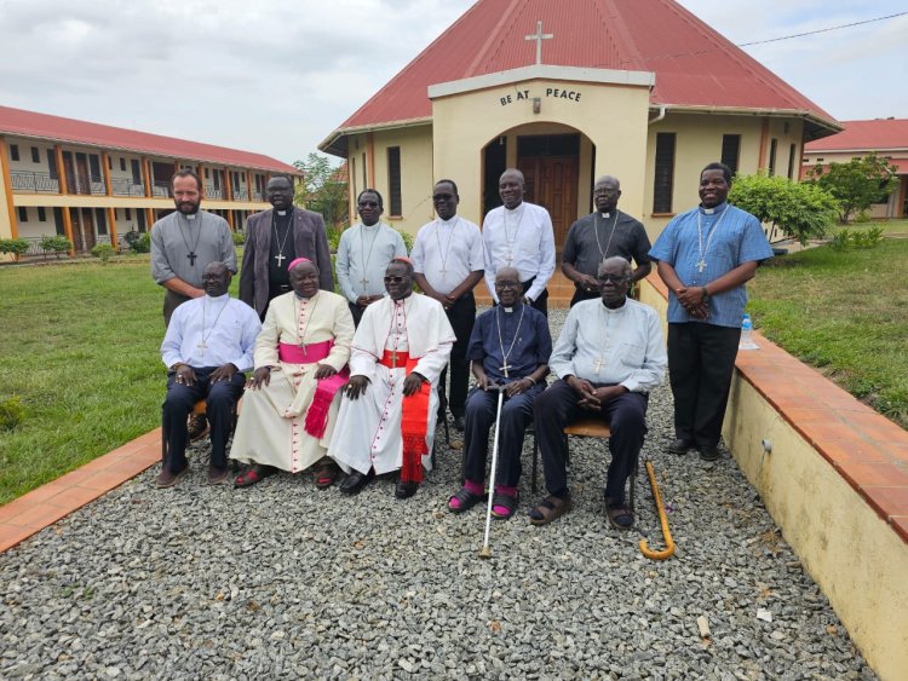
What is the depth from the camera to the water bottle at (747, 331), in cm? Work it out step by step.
Edges: (746, 313), (746, 350)
Real span across the view ≈ 32.0 cm
Apparent span = 350 - 313 = 37 px
Focal length ≈ 640 px
Distance = focal length * real span / apparent span = 640 * 32.0 / 37 = 553.5 cm
